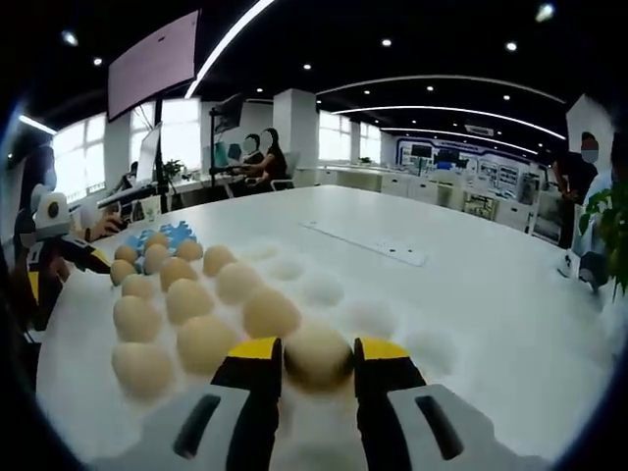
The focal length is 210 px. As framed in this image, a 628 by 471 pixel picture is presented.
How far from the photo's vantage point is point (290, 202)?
0.709 metres

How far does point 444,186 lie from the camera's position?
2.108m

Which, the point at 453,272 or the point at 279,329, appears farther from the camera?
the point at 453,272

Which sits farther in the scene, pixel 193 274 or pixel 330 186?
pixel 330 186

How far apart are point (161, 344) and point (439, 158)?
579.8cm

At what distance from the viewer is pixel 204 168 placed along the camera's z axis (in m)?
3.739

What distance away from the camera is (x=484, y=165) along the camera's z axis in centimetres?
409.3

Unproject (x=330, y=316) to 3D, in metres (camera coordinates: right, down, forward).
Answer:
(0.010, 0.057, 0.155)

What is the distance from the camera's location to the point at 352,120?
5.669m

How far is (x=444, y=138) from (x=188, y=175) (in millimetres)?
7103

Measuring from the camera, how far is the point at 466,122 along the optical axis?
4.013m

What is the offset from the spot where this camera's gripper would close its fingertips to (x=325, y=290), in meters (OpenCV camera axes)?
(-0.004, -0.012, 0.059)

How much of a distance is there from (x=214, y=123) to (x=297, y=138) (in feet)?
9.065

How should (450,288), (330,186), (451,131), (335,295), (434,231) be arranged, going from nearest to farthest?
(335,295) → (450,288) → (434,231) → (330,186) → (451,131)

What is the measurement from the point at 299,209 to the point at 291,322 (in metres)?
0.504

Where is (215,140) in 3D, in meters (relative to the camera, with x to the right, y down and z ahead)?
(-2.253, -2.289, 3.798)

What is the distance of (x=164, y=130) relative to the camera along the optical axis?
2.954 m

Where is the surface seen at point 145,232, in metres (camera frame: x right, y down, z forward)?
(-0.355, -0.024, 0.322)

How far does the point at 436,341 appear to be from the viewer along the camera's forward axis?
122 mm

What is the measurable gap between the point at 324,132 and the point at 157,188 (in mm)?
5716

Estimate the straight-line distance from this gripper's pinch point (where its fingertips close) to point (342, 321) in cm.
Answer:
2.4

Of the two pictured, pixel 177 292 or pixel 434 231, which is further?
pixel 434 231

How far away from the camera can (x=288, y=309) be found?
142mm

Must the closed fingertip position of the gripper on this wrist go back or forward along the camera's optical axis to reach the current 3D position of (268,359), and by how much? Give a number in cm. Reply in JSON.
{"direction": "back", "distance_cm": 4.6}

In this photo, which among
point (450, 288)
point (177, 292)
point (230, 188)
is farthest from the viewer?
point (230, 188)

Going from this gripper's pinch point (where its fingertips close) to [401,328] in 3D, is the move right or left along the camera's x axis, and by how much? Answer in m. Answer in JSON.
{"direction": "right", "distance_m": 0.054}

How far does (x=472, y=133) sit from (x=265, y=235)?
23.207 feet
